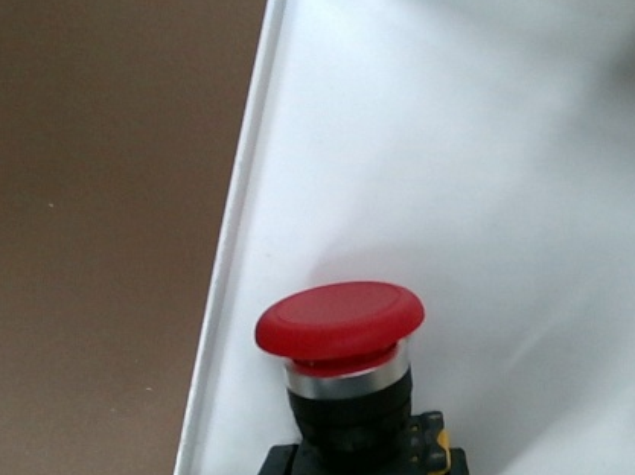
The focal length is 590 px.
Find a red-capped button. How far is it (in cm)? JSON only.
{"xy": [343, 326], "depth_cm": 12.9}
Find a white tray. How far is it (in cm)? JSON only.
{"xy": [590, 121], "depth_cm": 14.7}
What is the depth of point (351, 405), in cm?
13.0
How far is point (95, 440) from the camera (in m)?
0.322
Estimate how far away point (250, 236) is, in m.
0.150
